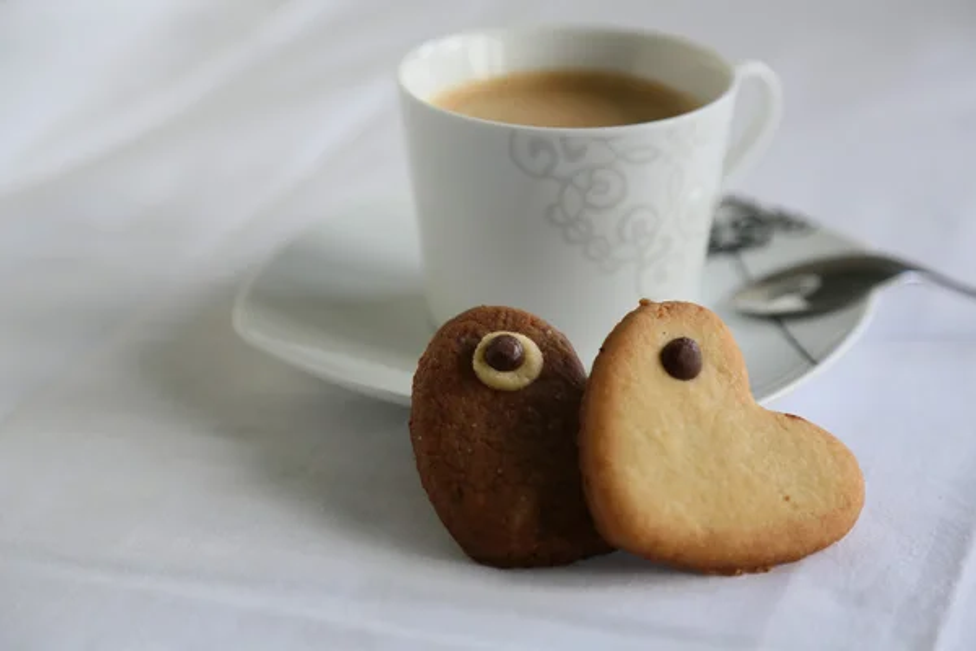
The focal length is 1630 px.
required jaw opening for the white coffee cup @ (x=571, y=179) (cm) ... 8.3
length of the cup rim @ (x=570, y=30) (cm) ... 8.3
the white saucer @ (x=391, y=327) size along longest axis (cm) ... 15.6
